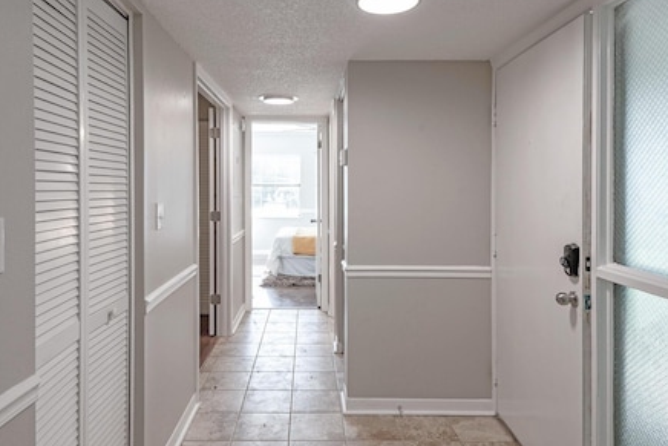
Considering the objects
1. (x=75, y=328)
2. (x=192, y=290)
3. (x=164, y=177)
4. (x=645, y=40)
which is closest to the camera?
(x=75, y=328)

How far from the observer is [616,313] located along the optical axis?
6.56 ft

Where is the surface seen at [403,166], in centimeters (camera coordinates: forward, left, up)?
(301, -39, 32)

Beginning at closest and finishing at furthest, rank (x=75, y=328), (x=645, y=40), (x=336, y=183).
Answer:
(x=75, y=328), (x=645, y=40), (x=336, y=183)

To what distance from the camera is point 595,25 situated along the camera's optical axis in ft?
6.68

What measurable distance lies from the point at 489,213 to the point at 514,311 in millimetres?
596

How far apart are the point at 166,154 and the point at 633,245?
193 cm

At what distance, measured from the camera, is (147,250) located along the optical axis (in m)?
2.10

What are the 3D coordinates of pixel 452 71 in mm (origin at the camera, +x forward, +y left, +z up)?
(3023, -657, 852)

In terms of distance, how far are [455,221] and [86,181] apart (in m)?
2.07

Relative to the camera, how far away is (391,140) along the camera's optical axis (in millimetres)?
3006

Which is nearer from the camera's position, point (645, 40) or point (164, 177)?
point (645, 40)

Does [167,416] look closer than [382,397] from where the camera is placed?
Yes

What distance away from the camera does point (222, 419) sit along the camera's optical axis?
9.43 feet

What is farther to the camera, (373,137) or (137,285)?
(373,137)

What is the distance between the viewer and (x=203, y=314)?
5.08 metres

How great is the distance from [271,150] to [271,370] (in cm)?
612

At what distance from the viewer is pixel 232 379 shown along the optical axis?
3.50m

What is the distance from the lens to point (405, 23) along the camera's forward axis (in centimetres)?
238

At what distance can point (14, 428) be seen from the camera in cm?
111

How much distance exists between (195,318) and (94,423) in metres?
1.34

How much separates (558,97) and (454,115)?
793 millimetres

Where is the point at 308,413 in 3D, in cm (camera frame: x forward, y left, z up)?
(300, 15, -111)
